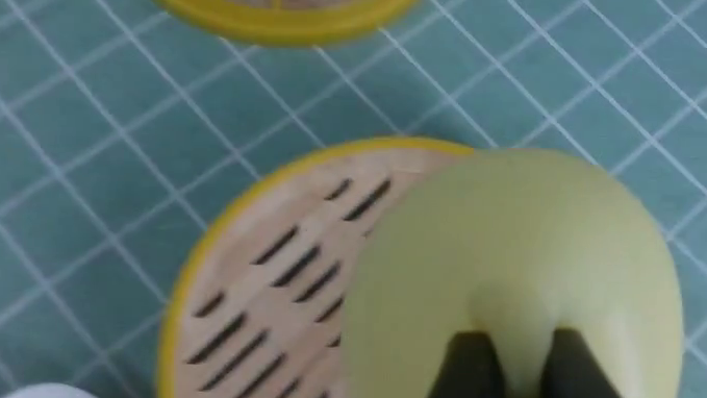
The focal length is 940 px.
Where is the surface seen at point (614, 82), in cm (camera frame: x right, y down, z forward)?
(16.3, -7.2, 57.3)

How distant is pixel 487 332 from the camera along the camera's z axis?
0.119m

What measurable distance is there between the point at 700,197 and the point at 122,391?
0.336 metres

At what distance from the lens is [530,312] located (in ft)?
0.390

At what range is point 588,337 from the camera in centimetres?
12.3

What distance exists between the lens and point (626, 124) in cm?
56.1

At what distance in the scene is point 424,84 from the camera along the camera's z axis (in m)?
0.570

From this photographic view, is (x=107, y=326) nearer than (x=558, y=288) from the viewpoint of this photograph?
No

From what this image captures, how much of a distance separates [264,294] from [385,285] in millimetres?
352

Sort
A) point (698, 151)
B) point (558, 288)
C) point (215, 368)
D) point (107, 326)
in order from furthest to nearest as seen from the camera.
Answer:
point (698, 151) > point (107, 326) > point (215, 368) > point (558, 288)

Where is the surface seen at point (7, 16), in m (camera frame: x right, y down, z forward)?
(-0.201, -0.108, 0.584)

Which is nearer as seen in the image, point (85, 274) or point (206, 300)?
point (206, 300)

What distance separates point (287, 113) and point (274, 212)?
8.8 centimetres

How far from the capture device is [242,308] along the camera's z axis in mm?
483

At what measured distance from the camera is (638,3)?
0.598 meters

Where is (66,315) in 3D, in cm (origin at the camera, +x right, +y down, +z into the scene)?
(-14.5, 5.9, 51.2)

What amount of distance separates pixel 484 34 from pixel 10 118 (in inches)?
10.95

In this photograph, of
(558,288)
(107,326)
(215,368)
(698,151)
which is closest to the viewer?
(558,288)

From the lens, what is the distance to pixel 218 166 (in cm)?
54.6

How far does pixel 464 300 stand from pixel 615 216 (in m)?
0.030

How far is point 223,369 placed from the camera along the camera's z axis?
0.473 metres

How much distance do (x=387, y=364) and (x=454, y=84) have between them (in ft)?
1.476

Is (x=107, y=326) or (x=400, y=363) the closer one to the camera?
(x=400, y=363)
